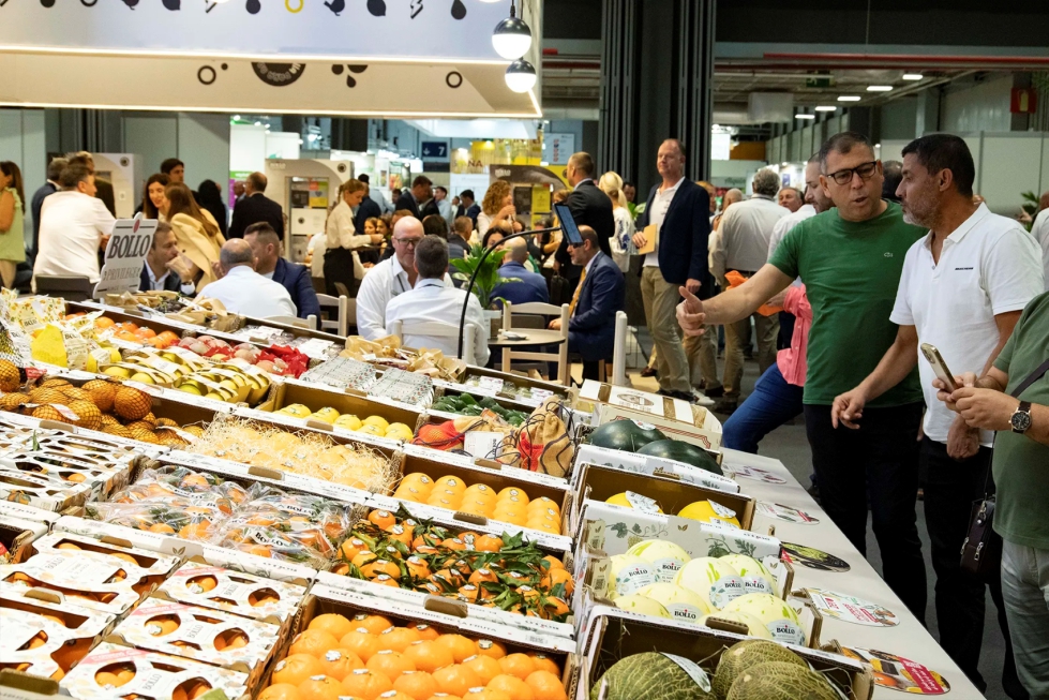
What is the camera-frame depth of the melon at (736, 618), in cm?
189.4
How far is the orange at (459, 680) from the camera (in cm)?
174.1
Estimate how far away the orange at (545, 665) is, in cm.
183.9
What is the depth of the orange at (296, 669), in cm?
171.1
